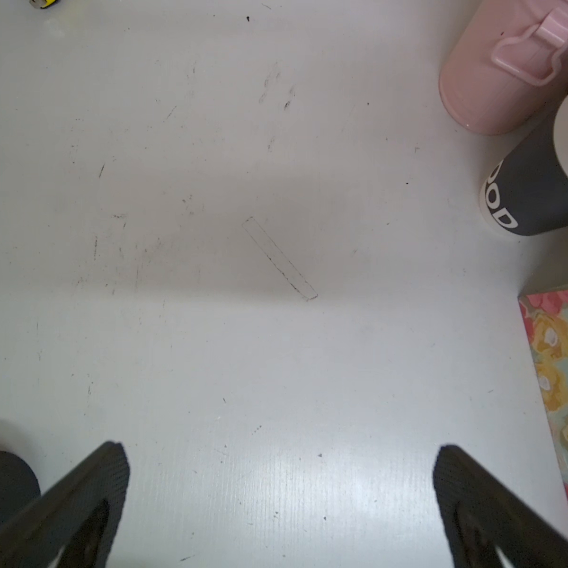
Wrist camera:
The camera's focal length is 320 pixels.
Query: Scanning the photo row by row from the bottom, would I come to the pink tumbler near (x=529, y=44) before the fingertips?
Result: No
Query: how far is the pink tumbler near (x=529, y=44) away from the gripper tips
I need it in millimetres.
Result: Roughly 285 mm
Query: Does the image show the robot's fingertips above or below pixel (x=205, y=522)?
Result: Above
